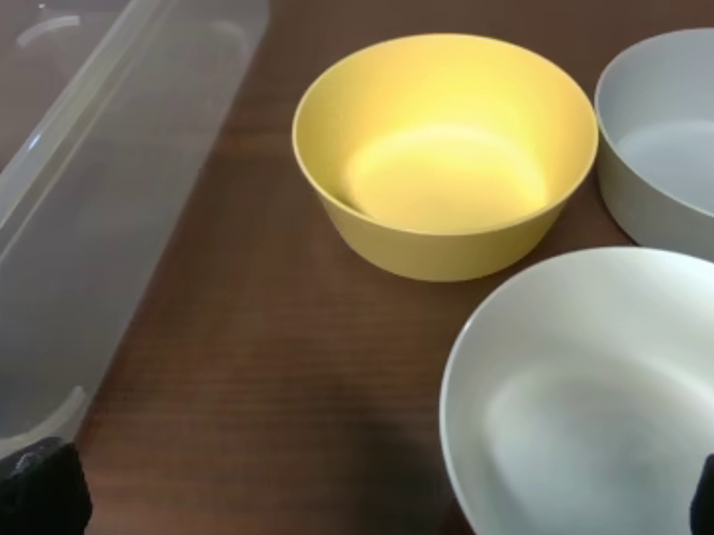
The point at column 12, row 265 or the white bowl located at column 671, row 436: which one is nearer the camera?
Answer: point at column 12, row 265
